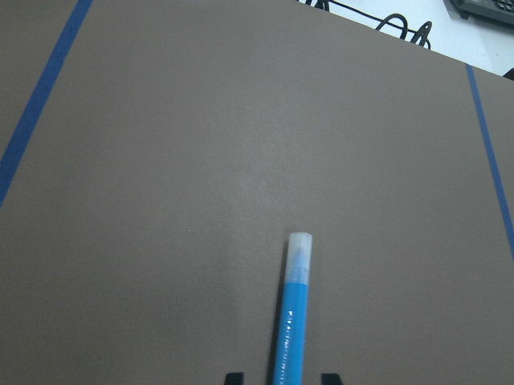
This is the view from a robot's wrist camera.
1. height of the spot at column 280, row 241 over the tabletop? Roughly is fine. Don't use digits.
zero millimetres
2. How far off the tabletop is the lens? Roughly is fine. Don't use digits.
two hundred twenty-eight millimetres
